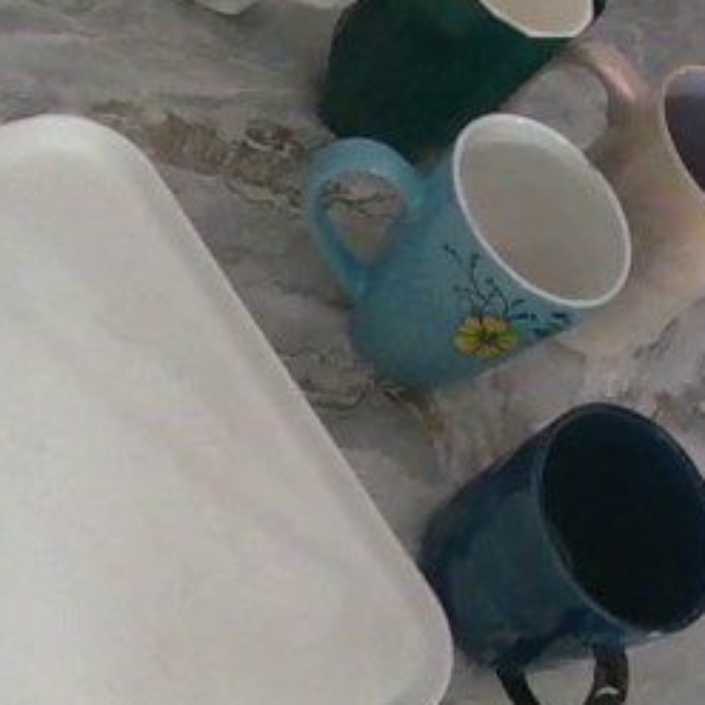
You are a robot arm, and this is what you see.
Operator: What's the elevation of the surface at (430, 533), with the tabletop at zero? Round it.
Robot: 0cm.
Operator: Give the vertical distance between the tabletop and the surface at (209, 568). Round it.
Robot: 0cm.
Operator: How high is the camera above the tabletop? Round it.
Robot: 36cm.
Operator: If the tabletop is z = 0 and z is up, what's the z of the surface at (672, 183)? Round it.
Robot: 11cm.
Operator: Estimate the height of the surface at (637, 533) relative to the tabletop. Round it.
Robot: 5cm.
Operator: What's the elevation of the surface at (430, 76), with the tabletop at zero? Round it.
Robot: 7cm.
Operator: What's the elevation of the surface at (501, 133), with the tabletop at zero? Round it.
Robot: 10cm.
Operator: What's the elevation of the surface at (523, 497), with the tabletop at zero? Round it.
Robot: 8cm.
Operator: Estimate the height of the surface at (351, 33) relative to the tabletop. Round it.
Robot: 5cm.
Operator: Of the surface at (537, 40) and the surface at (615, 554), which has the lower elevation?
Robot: The surface at (615, 554).
